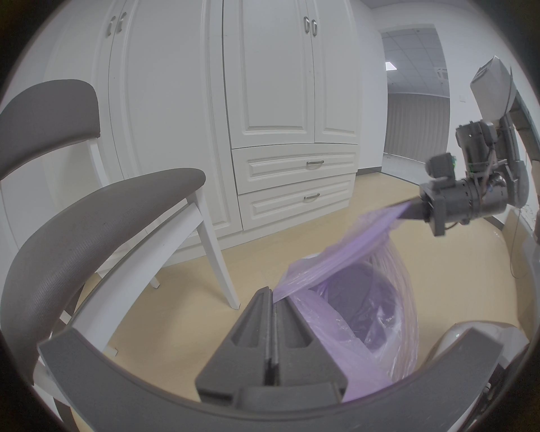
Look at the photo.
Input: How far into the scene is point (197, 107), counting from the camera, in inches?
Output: 14.9
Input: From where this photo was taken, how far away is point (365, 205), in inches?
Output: 39.7
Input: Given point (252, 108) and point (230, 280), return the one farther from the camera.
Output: point (252, 108)
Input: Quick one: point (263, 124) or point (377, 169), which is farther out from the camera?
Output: point (377, 169)
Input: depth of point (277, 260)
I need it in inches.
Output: 24.4
